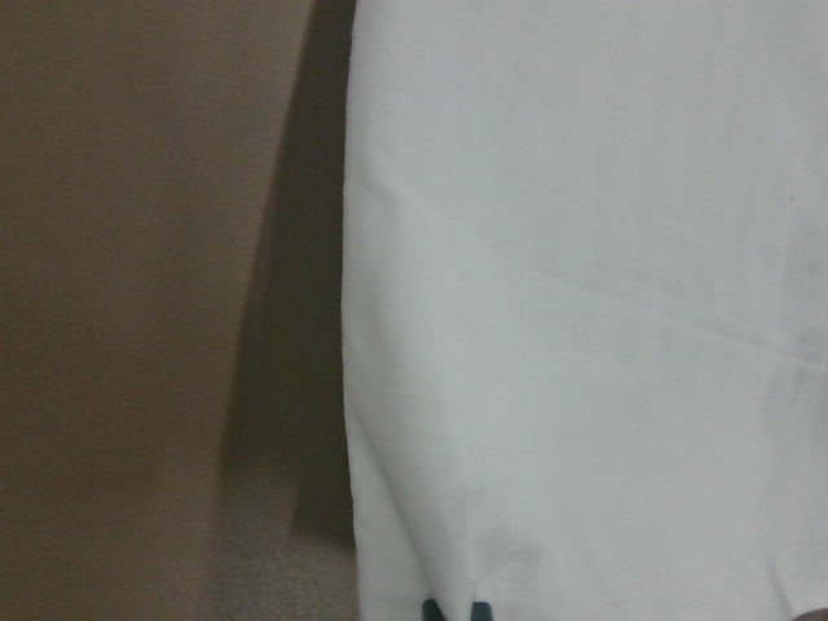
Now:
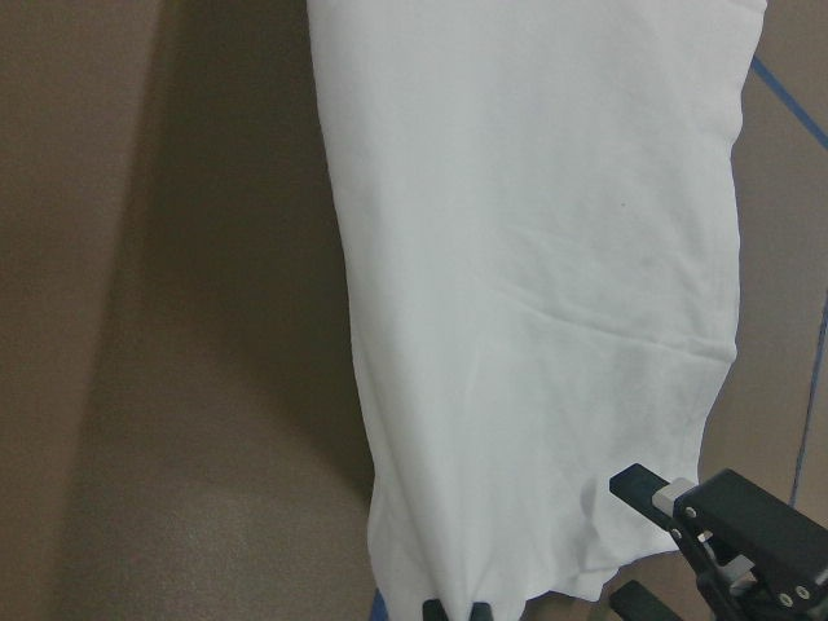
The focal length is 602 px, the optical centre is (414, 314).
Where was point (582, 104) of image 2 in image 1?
[754, 78]
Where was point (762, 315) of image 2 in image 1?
out of view
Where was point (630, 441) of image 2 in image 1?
[784, 478]
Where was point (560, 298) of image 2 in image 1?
[720, 308]
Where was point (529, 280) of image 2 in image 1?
[688, 286]
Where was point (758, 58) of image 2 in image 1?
out of view
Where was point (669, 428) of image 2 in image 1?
[825, 464]
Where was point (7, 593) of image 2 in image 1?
out of view
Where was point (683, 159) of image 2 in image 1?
out of view
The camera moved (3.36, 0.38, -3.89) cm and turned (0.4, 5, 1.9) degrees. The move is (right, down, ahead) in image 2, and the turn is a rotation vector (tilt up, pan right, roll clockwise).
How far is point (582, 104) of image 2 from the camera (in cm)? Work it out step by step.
Match in image 1: (754, 78)
Lens distortion: small
Without the rotation = (754, 78) rotated by (-0.4, -5, -1.9) degrees = (680, 83)
Shift in x = 680 - 582 = 98 px
Pixels from centre = 680 - 414 = 266 px
Depth = (focal length * move right - pixels from centre * move ahead) / shift = (602 * 3.36 - 266 * (-3.89)) / 98 = (2022.72 - (-1034.74)) / 98 = 3057.46 / 98 = 31.2 cm
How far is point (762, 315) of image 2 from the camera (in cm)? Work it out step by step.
Match in image 1: out of view, so can't triangulate
Depth: about 43.9 cm
